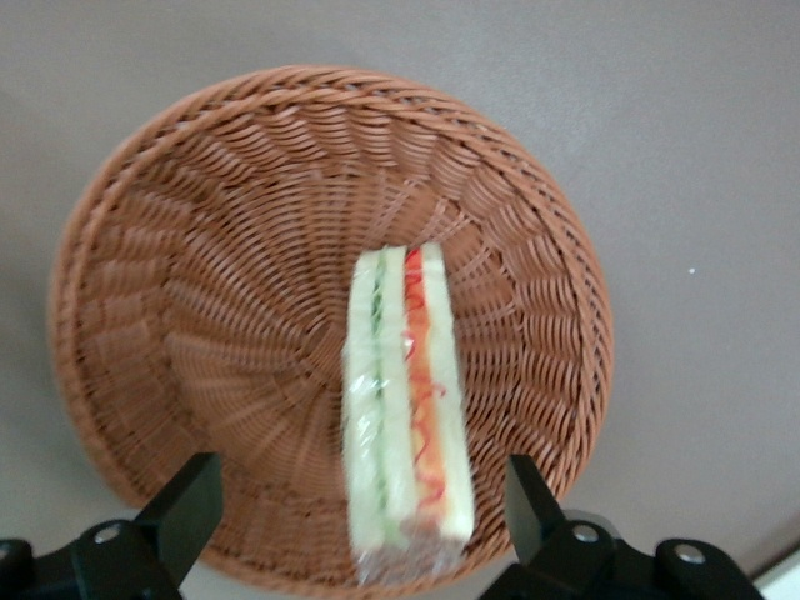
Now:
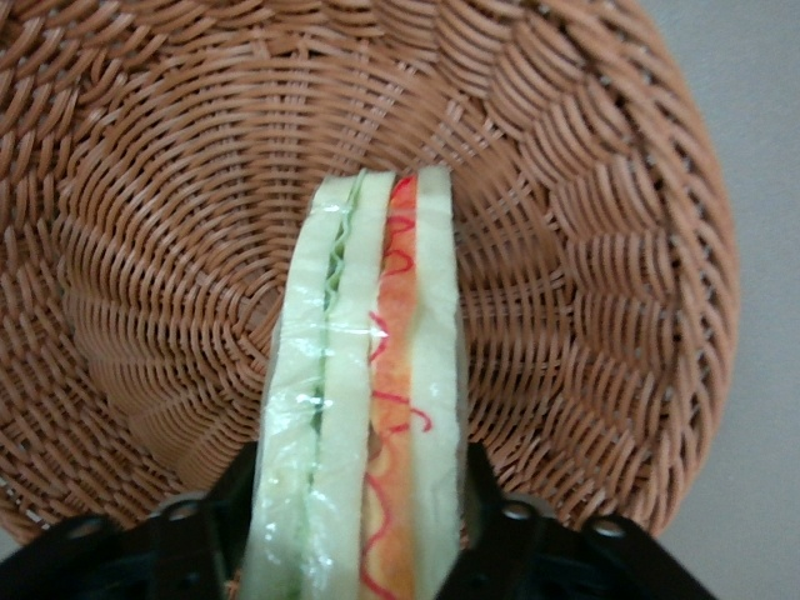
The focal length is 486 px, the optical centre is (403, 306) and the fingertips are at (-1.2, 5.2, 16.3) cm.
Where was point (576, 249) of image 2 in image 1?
[521, 288]
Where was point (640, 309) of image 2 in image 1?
[560, 323]
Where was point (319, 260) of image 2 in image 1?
[366, 303]
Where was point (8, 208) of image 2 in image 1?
[140, 278]
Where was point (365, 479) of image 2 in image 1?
[411, 424]
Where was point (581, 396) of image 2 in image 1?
[533, 383]
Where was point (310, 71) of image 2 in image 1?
[349, 187]
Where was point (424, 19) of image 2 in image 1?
[421, 160]
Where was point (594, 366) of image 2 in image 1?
[538, 362]
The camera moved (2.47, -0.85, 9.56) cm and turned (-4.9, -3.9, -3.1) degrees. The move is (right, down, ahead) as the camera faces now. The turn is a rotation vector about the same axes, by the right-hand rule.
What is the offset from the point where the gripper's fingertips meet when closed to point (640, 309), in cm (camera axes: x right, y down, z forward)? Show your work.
In image 1: (560, 323)
Lens distortion: small
With the camera's turn undone = (560, 323) rotated by (4.9, 3.9, 3.1) degrees = (597, 291)
Disparity in x = 597 - 640 = -43 px
Pixels from centre = 597 - 403 = 194 px
Depth = (focal length * move right - pixels from centre * move ahead) / disparity = (486 * 2.47 - 194 * 9.56) / (-43) = (1200.42 - 1854.64) / (-43) = -654.22 / (-43) = 15.2 cm
Right of the camera = (x - centre x) * depth / focal length = (640 - 403) * 15.2 / 486 = 7.4 cm
Down from the camera = (y - centre y) * depth / focal length = (309 - 306) * 15.2 / 486 = 0.1 cm
From the fingertips = (right, down, depth) - fingertips = (7.4, 0.1, 15.2) - (-1.2, 5.2, 16.3) = (8.6, -5.1, -1.1) cm
Is that point where the fingertips would close? no
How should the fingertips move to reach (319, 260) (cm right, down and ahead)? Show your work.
In image 1: (366, 303)
Lens distortion: small
With the camera's turn undone = (366, 303) rotated by (4.9, 3.9, 3.1) degrees = (400, 260)
Disparity in x = 400 - 319 = 81 px
Pixels from centre = 400 - 403 = -3 px
Depth = (focal length * move right - pixels from centre * move ahead) / disparity = (486 * 2.47 - (-3) * 9.56) / 81 = (1200.42 - (-28.68)) / 81 = 1229.1 / 81 = 15.2 cm
Right of the camera = (x - centre x) * depth / focal length = (319 - 403) * 15.2 / 486 = -2.6 cm
Down from the camera = (y - centre y) * depth / focal length = (260 - 306) * 15.2 / 486 = -1.4 cm
From the fingertips = (right, down, depth) - fingertips = (-2.6, -1.4, 15.2) - (-1.2, 5.2, 16.3) = (-1.4, -6.6, -1.1) cm
Is that point where the fingertips would close? no
